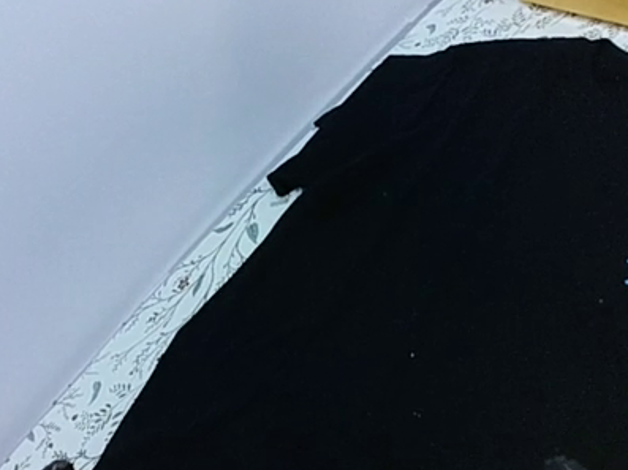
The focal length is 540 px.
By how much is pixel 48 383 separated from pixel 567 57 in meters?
0.676

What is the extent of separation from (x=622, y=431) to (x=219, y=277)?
39.8 cm

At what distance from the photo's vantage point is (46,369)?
0.539m

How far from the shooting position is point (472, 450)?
0.329 metres

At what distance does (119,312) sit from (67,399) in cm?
11.6

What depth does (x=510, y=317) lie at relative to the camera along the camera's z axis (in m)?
0.377

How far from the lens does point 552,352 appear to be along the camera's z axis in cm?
34.5

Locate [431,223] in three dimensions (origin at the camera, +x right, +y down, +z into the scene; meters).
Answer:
(0.102, -0.010, 0.464)

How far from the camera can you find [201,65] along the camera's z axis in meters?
0.550

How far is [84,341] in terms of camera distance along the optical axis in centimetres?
56.2

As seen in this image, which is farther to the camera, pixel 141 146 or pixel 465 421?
pixel 141 146

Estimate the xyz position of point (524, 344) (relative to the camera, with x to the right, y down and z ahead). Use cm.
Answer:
(14.9, 7.8, 35.8)

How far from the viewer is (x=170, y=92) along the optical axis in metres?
0.538

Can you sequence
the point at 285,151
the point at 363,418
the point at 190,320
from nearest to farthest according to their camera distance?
the point at 363,418 < the point at 190,320 < the point at 285,151

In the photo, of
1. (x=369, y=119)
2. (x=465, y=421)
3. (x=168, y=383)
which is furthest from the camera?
(x=369, y=119)

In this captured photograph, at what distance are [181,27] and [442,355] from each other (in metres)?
0.406

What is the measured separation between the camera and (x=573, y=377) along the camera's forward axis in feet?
1.072

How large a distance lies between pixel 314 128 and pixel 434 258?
0.275 m

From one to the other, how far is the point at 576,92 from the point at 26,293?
592mm

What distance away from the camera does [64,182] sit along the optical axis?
0.496 m

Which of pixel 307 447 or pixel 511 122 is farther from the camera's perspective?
pixel 511 122

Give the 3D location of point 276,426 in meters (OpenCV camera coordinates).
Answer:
(-0.030, 0.151, 0.406)

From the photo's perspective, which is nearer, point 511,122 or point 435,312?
point 435,312
